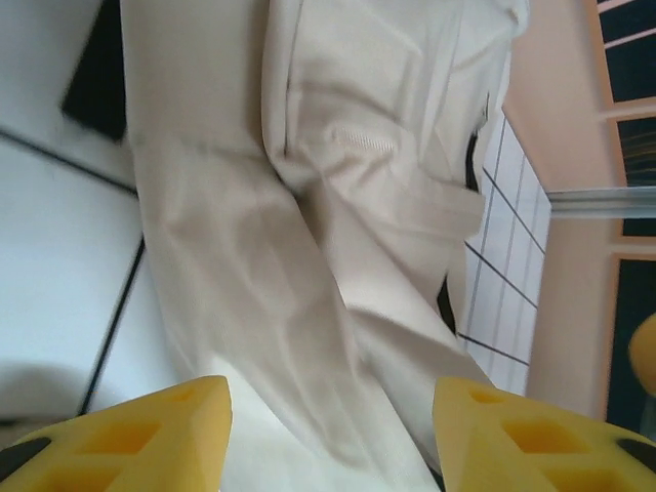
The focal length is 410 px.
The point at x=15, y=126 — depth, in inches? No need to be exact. I'd say 6 in.
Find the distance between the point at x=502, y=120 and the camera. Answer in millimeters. Estimated at 531 mm.
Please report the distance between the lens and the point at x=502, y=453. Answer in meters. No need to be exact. I'd say 0.06 m.
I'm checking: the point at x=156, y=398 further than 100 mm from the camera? no
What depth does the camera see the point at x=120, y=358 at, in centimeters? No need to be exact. It's 18 cm away.
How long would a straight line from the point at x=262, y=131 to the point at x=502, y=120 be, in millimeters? About 452 mm, straight-line.
